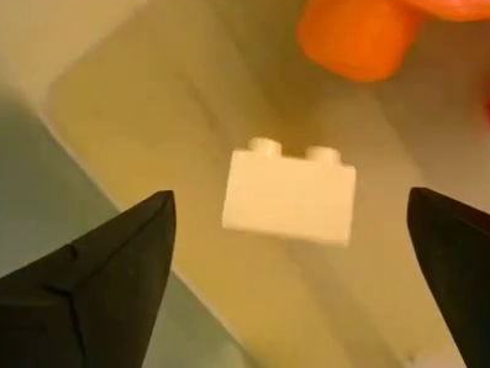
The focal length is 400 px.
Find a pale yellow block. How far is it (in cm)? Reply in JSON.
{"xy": [288, 190], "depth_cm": 9.9}
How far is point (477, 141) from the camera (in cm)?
12.5
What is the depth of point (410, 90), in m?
0.12
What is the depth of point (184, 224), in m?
0.15
